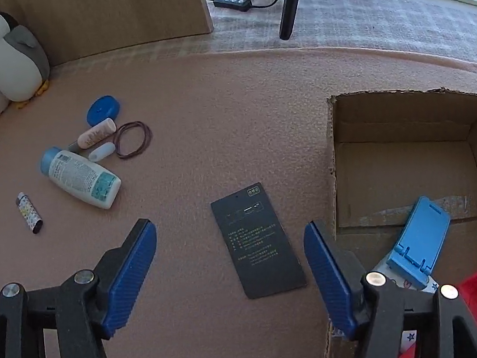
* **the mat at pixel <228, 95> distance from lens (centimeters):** 30.3
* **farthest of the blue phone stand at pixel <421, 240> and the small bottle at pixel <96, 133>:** small bottle
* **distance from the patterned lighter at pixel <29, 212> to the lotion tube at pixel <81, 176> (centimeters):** 12.2
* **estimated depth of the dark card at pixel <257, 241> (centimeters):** 21.7
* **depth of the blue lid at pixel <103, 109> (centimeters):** 33.5
